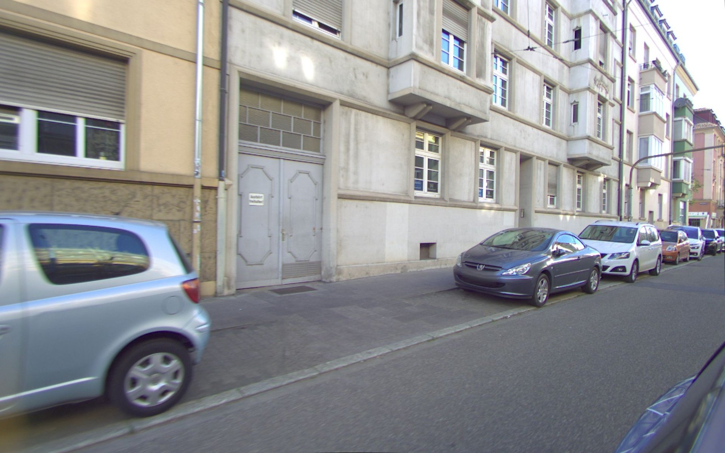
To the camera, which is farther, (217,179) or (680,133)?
(680,133)

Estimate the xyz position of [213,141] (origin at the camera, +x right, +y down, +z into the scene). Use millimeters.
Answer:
(-2597, -1397, 6768)

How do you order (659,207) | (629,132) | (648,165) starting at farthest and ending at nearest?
(659,207) > (648,165) > (629,132)

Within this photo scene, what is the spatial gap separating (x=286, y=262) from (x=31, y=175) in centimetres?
441

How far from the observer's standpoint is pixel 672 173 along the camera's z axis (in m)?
31.2

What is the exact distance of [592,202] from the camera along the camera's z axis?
19192mm

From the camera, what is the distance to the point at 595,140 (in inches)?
674

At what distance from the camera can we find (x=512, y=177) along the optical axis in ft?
45.5

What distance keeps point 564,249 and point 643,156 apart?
19847 mm

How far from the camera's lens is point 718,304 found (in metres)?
7.21

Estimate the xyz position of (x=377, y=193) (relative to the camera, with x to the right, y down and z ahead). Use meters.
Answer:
(0.49, -0.67, 9.30)

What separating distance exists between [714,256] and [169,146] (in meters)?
26.5

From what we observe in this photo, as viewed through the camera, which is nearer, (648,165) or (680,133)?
(648,165)

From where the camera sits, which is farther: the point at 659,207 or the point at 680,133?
the point at 680,133

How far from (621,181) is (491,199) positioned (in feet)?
46.8

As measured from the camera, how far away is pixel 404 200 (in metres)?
10.1

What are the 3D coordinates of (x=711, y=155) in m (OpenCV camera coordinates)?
(45.41, -8.23, 48.13)

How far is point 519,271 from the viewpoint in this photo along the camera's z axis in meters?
6.94

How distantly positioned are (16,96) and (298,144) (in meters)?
5.62

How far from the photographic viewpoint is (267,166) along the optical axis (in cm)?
776

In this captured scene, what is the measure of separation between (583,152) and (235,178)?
52.3 ft

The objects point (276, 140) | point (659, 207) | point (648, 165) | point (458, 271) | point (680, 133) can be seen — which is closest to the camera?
point (458, 271)

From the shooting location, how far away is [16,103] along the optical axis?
5.17 metres
